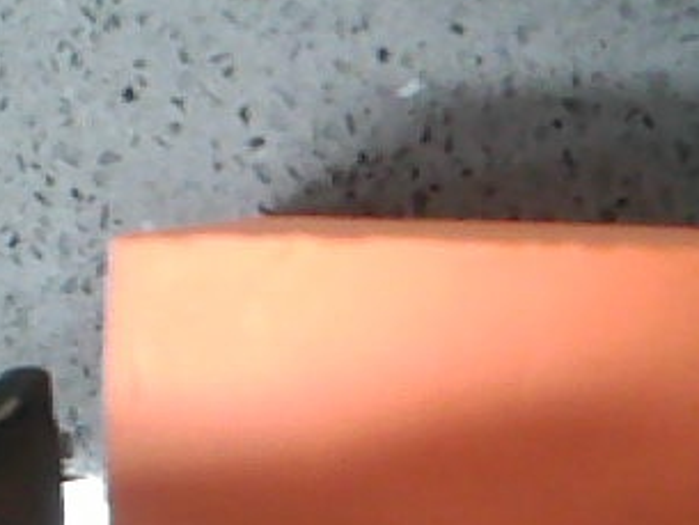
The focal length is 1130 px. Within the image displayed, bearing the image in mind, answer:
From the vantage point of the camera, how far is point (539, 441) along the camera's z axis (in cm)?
9.1

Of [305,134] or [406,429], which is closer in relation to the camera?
[406,429]

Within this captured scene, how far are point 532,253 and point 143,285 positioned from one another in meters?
0.032

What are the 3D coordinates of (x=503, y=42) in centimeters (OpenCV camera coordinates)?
(2.1, -3.0, 15.0)

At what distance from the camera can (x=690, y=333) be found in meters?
0.089

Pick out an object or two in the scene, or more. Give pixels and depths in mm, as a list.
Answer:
- orange cube (473, 459): 91 mm

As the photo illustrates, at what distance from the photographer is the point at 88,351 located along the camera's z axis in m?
0.158

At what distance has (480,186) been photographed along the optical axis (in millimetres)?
151

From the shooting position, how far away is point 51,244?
0.158 meters

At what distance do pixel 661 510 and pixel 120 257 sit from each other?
4.8 centimetres

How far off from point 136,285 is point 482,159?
0.069 meters

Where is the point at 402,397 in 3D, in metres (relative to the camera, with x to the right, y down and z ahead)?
(0.004, 0.011, 0.092)

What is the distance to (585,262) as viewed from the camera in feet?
0.295

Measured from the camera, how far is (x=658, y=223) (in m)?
0.149

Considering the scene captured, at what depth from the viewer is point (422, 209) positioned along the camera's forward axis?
0.500ft

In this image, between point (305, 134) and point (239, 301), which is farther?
point (305, 134)

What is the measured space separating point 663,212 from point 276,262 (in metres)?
0.074
